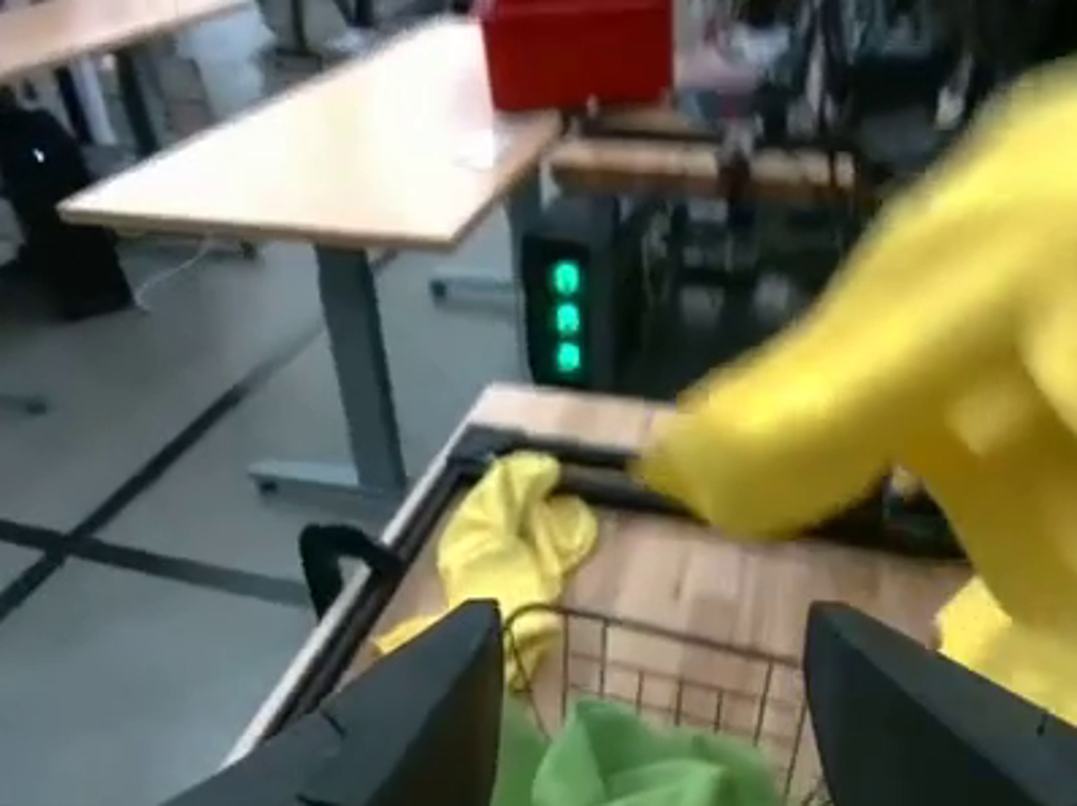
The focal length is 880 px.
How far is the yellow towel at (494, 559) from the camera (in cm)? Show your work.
Actual size ≈ 11.2 cm
Edges: (439, 540), (561, 583)
Size in the image = √((561 - 439)² + (583 - 540)²) = 129 px
Distance from the camera = focal length · actual size / size in the image = 880 · 11.2 / 129 = 76.4 cm
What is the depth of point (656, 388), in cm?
249.3
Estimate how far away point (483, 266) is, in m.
3.25
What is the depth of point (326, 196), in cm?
157.4
